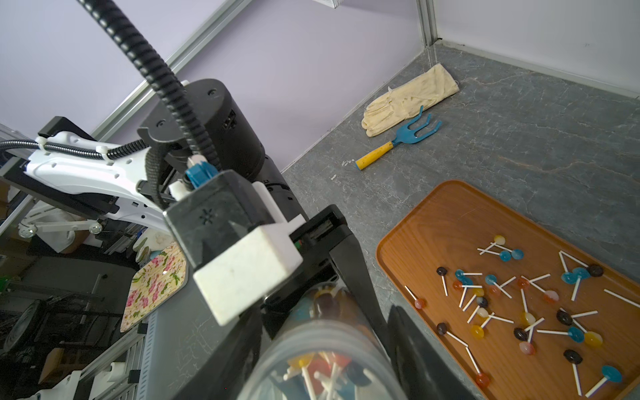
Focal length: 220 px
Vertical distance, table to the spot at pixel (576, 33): 2.4 inches
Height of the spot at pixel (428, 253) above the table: 0.0 inches
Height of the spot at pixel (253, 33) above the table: 12.2 inches
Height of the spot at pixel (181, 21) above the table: 16.3 inches
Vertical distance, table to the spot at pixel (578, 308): 0.0 inches
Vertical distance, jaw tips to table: 13.5 inches
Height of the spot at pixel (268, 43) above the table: 10.8 inches
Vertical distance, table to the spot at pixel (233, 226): 15.4 inches
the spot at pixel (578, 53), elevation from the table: 1.2 inches
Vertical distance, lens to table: 17.2 inches
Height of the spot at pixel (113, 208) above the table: 12.8 inches
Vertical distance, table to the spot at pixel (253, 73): 9.8 inches
